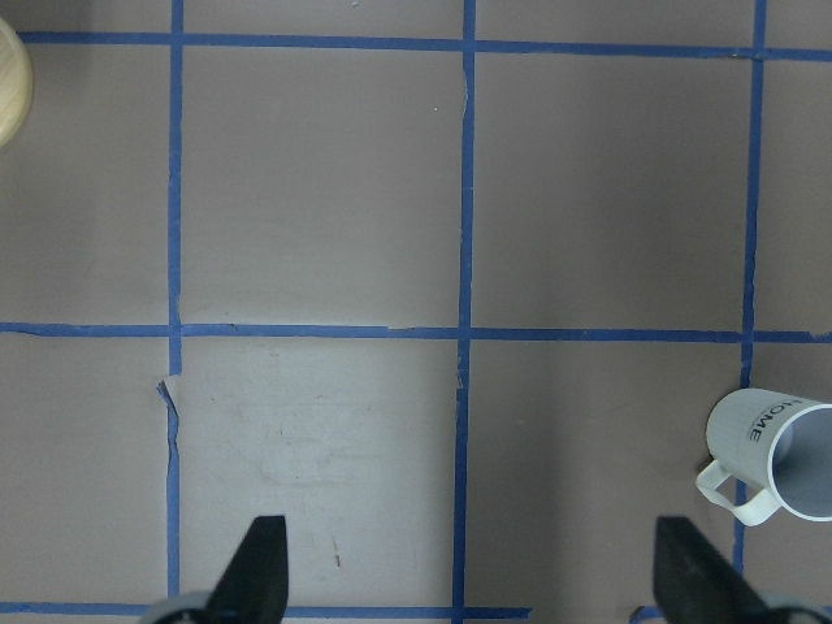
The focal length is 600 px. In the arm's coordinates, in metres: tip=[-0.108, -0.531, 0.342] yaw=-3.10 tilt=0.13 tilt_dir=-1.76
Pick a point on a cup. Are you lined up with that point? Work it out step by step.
Cup: pixel (770, 438)
Where the gripper would land: (426, 389)
Error right in the image ≈ 0.238 m
Error up in the image ≈ -0.030 m
Image right, in the arm's axes = (cos(yaw), sin(yaw)) = (cos(-3.10), sin(-3.10)) = (-0.999, -0.042)
Image up, in the arm's axes = (-sin(yaw), cos(yaw)) = (0.042, -0.999)
Move = error right × image right + error up × image up = 0.238 × (-0.999, -0.042) + (-0.030) × (0.042, -0.999) = (-0.239, 0.020) m
Target = tip + move = (-0.108, -0.531) + (-0.239, 0.020) = (-0.347, -0.511) m
Length of the move = √((-0.239)² + 0.020²) = 0.240 m
Lined up (within 0.02 m)? 0.240 ≥ 0.02, so no
